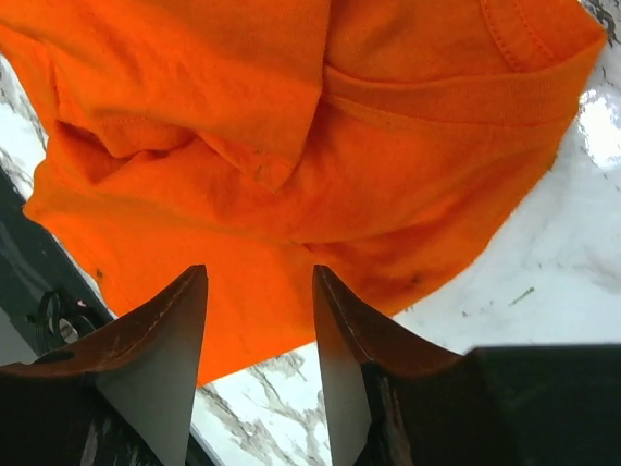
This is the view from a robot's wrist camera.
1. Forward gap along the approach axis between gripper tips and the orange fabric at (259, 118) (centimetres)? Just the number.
4.8
